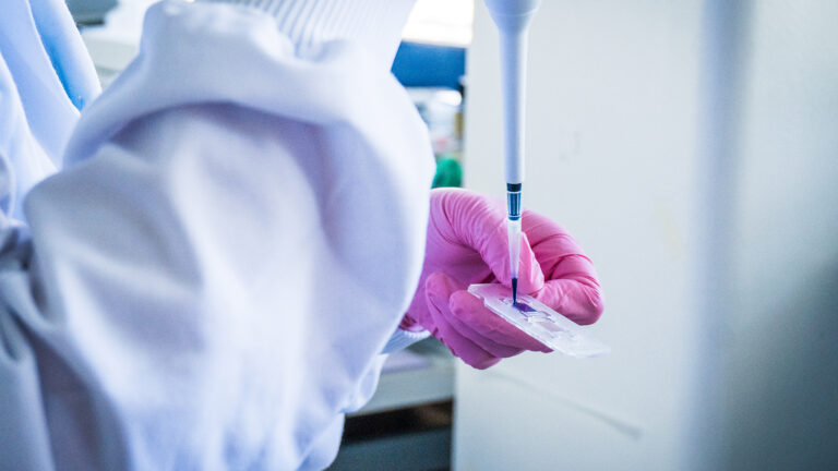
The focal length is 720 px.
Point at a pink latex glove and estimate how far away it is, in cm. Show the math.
Location: (488, 261)
Opposite edges: (422, 272), (597, 282)
Apparent size = √((597 − 422)² + (282 − 272)²) = 175 px
Actual size ≈ 9.5 cm
Depth = focal length × actual size / apparent size = 720 × 9.5 / 175 = 39.1 cm
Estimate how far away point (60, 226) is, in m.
0.251
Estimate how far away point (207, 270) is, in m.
0.251
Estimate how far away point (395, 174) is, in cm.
26.9
